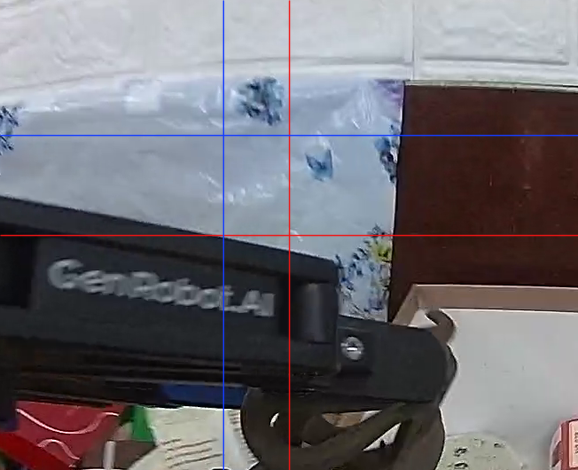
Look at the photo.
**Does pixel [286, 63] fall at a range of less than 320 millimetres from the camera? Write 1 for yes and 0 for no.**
0

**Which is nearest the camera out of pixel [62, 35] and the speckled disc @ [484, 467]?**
the speckled disc @ [484, 467]

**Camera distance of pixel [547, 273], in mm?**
roughly 366 millimetres

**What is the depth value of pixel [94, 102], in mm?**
roughly 473 millimetres

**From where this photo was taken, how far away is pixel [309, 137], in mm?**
roughly 408 millimetres

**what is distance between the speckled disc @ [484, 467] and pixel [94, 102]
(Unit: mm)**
roughly 366 millimetres

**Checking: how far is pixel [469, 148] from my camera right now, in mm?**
roughly 371 millimetres

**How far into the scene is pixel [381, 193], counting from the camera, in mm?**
roughly 396 millimetres

